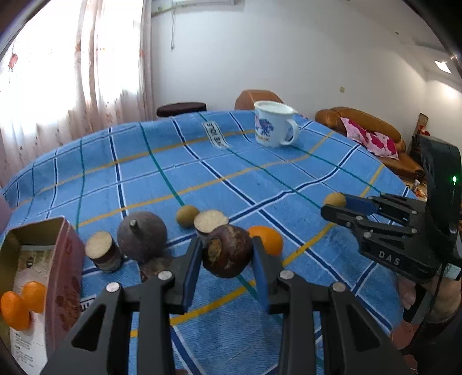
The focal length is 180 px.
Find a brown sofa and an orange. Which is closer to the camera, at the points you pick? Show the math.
Brown sofa: pixel (368, 126), depth ≈ 186.7 cm
Orange: pixel (267, 238), depth ≈ 15.3 cm
Compare the depths: 15.3 < 186.7
Answer: orange
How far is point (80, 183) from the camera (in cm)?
25.4
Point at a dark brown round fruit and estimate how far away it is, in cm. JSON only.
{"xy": [227, 256], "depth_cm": 10.5}
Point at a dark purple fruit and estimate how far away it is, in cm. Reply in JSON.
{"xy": [142, 235], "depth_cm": 13.5}
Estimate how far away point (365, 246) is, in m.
0.10
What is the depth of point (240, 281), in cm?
14.6
